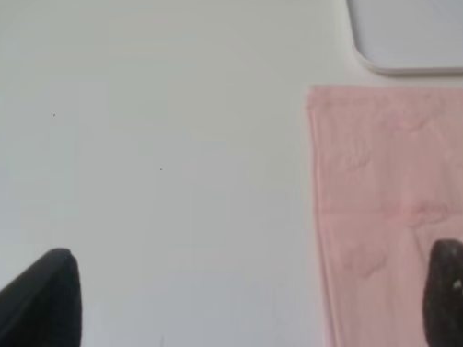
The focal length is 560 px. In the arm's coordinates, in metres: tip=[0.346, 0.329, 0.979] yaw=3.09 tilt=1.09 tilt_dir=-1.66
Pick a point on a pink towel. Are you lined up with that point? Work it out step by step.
Pink towel: at (411, 201)
Spot straight below the gripper: below the picture
Offset right in the picture ≈ 0.148 m
Offset up in the picture ≈ 0.167 m
Picture right, in the arm's axes = (cos(yaw), sin(yaw)) = (cos(3.09), sin(3.09)) = (-0.999, 0.052)
Picture up, in the arm's axes = (-sin(yaw), cos(yaw)) = (-0.052, -0.999)
Move = offset right * picture right + offset up * picture up = 0.148 * (-0.999, 0.052) + 0.167 * (-0.052, -0.999) = (-0.157, -0.159) m
Target = tip + move = (0.346, 0.329) + (-0.157, -0.159) = (0.189, 0.170) m
Distance to move = sqrt((-0.157)^2 + (-0.159)^2) = 0.223 m
Lined up (within 0.02 m)? 0.223 >= 0.02, so no
